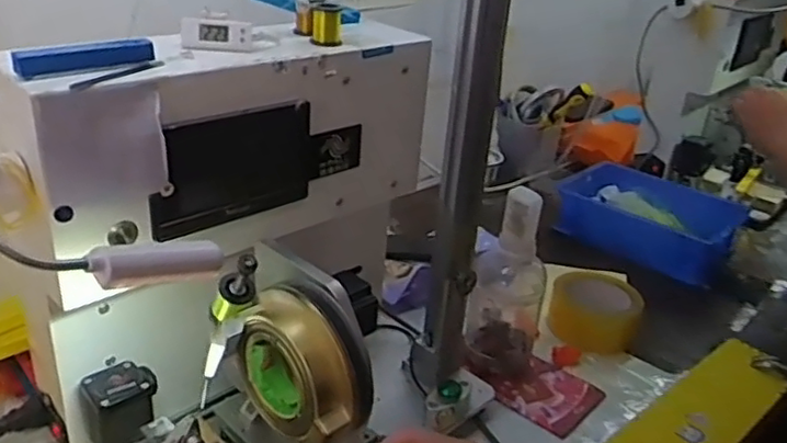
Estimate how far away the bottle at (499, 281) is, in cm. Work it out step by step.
Opposite edges: (523, 186), (494, 373)
Real size: about 19.7 cm
Size in pixels = sqrt((523 - 494)^2 + (373 - 186)^2) = 189 px
Focal length: about 690 px
Distance = focal length * real size / size in pixels = 690 * 19.7 / 189 = 71.9 cm
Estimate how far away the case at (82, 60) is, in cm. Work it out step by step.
Opposite edges: (12, 66), (153, 47)
Real size: about 9.2 cm
Size in pixels = sqrt((153 - 12)^2 + (66 - 47)^2) = 142 px
Distance = focal length * real size / size in pixels = 690 * 9.2 / 142 = 44.7 cm
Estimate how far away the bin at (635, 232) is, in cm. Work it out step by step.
Opposite edges: (558, 193), (730, 250)
Real size: about 26.7 cm
Size in pixels = sqrt((730 - 558)^2 + (250 - 193)^2) = 181 px
Distance = focal length * real size / size in pixels = 690 * 26.7 / 181 = 101.8 cm
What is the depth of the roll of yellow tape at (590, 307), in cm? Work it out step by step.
Opposite edges: (548, 311), (643, 311)
Real size: about 11.5 cm
Size in pixels = 643 - 548 = 95 px
Distance = focal length * real size / size in pixels = 690 * 11.5 / 95 = 83.5 cm
